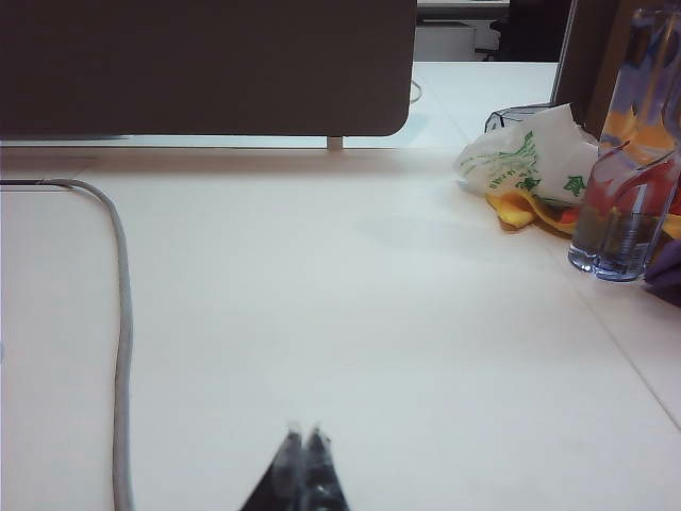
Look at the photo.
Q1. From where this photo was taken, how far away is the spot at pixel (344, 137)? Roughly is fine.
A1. 70cm

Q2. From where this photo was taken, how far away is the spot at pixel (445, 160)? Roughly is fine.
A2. 63cm

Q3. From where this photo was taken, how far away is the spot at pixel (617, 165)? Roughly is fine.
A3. 37cm

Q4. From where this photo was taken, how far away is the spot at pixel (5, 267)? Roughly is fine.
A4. 41cm

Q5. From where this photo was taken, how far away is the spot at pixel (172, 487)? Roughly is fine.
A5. 24cm

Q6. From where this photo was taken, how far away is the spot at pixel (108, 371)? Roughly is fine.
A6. 31cm

